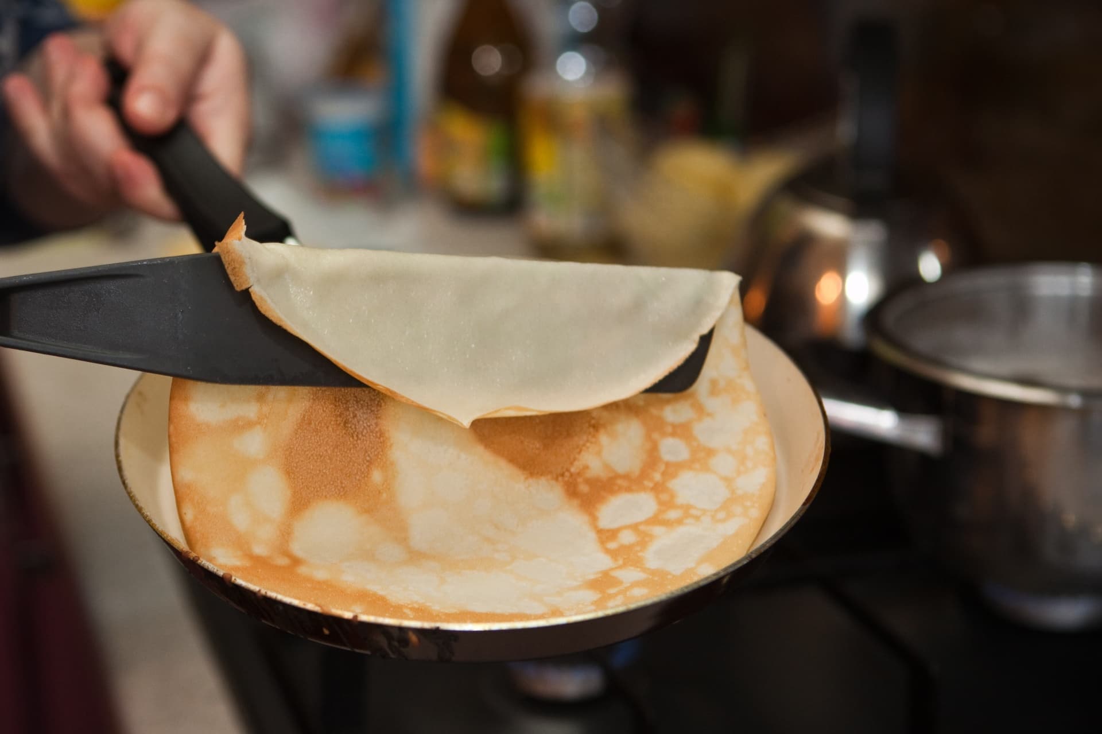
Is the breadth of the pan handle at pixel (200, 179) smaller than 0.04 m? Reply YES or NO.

YES.

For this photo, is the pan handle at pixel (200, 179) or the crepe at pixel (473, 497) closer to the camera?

The crepe.

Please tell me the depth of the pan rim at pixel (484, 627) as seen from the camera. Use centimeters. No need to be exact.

Around 45 cm.

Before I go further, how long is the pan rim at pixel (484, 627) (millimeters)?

Around 190 mm.

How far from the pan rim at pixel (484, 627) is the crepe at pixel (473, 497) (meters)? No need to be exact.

Around 0.09 m.

